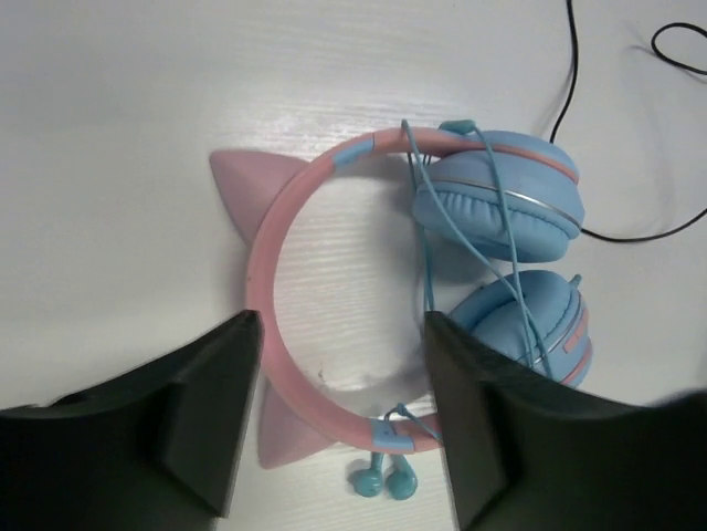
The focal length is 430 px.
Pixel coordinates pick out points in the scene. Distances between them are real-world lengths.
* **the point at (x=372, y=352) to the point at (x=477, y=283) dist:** 3.2 inches
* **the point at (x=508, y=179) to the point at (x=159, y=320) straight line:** 7.2 inches
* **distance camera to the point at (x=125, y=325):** 8.3 inches
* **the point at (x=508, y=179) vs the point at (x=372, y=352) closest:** the point at (x=508, y=179)
